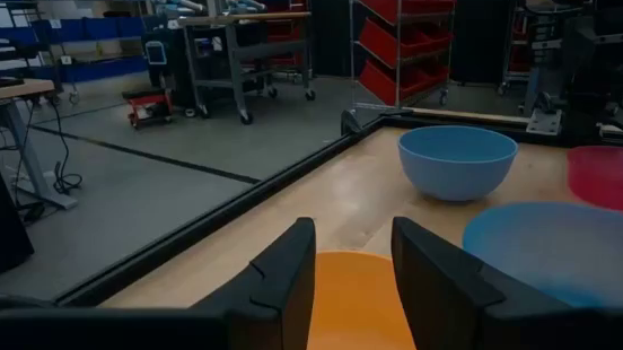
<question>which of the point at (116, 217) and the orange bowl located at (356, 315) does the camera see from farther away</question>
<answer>The point at (116, 217)</answer>
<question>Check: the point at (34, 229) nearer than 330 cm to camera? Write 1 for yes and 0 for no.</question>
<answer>1</answer>
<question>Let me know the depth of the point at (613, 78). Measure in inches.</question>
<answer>21.5 in</answer>
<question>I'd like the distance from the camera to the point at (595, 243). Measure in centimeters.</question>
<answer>29.0 cm</answer>
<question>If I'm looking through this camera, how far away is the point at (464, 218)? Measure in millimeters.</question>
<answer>428 mm</answer>
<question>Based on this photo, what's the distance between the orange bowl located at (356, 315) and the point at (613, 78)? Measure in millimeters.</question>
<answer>569 mm</answer>
